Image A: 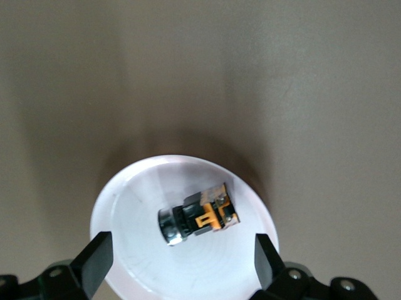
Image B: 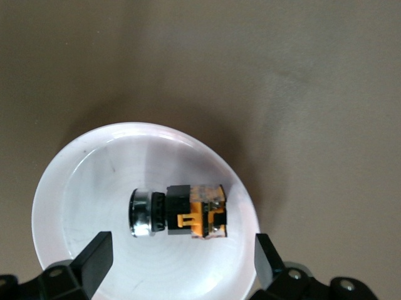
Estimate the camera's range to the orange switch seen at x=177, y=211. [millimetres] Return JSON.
{"result_mm": 162}
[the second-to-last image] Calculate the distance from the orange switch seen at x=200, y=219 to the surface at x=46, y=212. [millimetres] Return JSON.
{"result_mm": 194}
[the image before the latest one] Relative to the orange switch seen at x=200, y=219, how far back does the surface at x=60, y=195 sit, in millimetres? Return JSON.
{"result_mm": 66}
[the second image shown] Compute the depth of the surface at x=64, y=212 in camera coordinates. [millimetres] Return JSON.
{"result_mm": 210}
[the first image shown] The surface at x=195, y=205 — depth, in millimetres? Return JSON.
{"result_mm": 209}
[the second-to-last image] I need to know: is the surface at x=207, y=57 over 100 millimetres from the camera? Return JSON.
{"result": true}
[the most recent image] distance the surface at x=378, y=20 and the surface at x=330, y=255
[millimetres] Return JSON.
{"result_mm": 176}
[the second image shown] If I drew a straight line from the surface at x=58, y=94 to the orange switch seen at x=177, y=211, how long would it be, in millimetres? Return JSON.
{"result_mm": 140}
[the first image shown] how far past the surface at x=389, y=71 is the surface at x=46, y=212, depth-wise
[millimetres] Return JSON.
{"result_mm": 86}
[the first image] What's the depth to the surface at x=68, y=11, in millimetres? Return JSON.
{"result_mm": 223}
